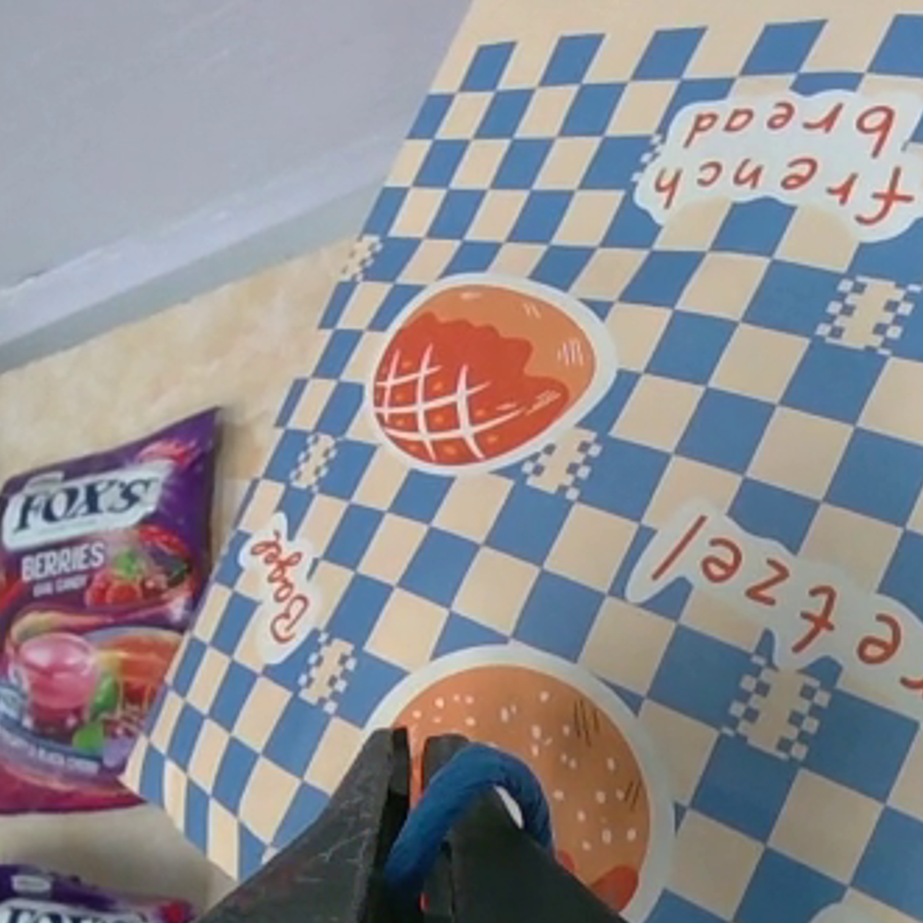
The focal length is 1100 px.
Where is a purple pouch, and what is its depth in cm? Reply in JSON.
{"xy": [101, 534], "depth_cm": 45.7}
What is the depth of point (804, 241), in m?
0.178
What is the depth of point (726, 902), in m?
0.150
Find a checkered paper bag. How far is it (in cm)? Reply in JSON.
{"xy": [807, 444], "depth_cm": 16.8}
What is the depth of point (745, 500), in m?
0.170
